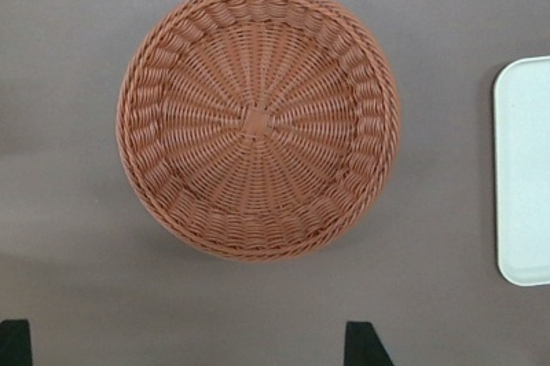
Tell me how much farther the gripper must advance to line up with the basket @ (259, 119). 43.9 centimetres
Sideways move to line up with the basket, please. right by 4.5 centimetres
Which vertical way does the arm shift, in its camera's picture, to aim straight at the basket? up
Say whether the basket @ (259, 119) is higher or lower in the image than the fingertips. higher
